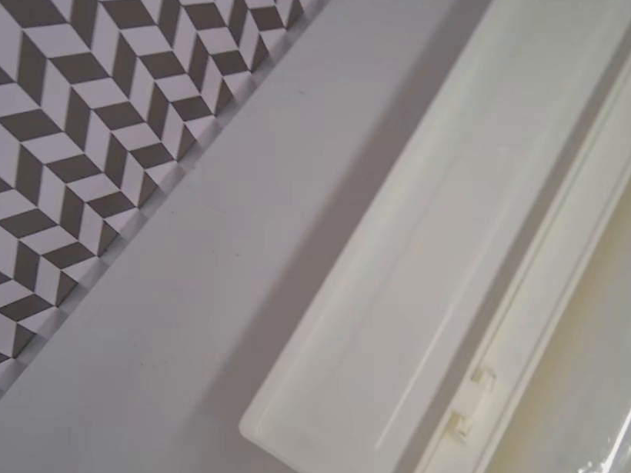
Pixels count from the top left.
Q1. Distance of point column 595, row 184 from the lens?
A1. 0.231 meters

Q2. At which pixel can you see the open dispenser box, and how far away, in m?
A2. column 535, row 234, 0.229 meters

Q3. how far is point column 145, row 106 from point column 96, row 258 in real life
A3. 0.122 meters

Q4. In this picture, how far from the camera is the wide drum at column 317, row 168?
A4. wide drum not visible

